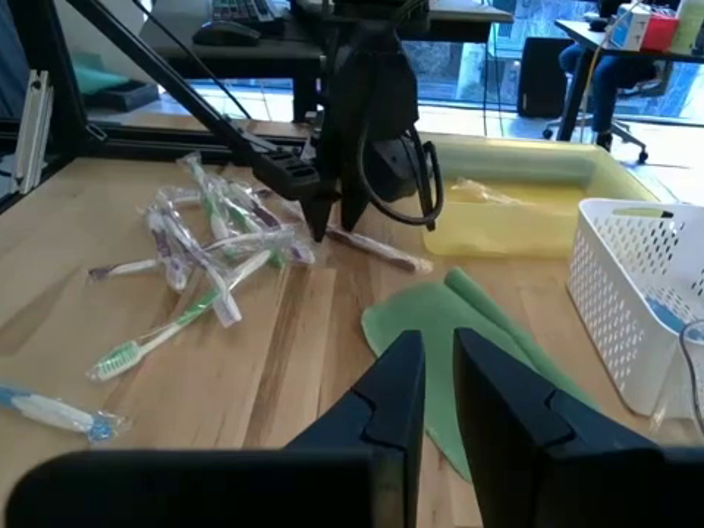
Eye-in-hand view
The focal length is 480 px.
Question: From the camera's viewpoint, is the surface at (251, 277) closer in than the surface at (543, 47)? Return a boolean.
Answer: true

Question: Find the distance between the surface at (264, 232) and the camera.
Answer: approximately 488 mm

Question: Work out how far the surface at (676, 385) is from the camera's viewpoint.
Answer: approximately 291 mm

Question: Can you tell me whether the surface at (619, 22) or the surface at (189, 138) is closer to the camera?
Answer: the surface at (189, 138)

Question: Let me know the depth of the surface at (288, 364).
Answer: approximately 366 mm

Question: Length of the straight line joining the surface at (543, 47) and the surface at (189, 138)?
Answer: approximately 3062 mm

